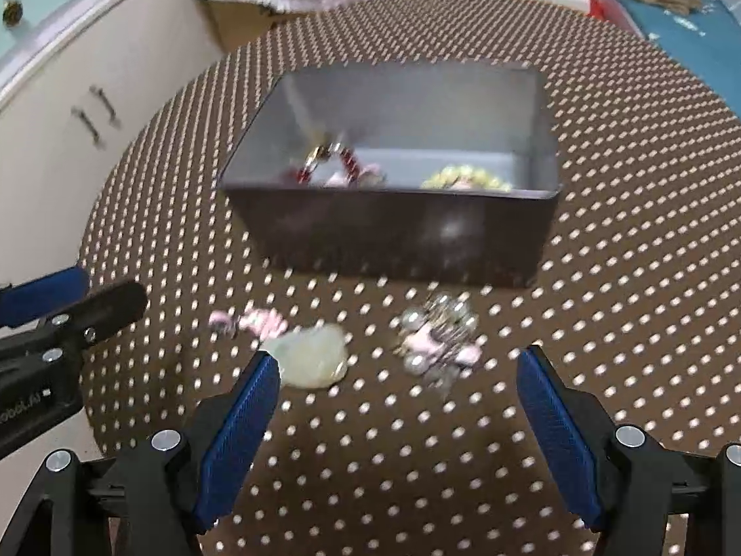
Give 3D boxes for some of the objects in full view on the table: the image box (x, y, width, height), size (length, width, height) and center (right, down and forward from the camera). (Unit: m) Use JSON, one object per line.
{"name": "gray metal box", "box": [220, 62, 339, 225], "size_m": [0.149, 0.101, 0.067], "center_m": [0.014, -0.056, 0.201]}

